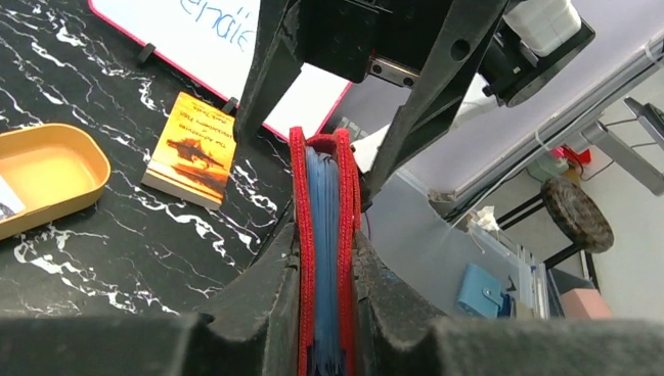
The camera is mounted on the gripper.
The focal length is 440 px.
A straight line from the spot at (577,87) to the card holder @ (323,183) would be 77 cm long.
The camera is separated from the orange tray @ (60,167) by 52 cm.
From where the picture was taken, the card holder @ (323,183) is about 12 cm away.
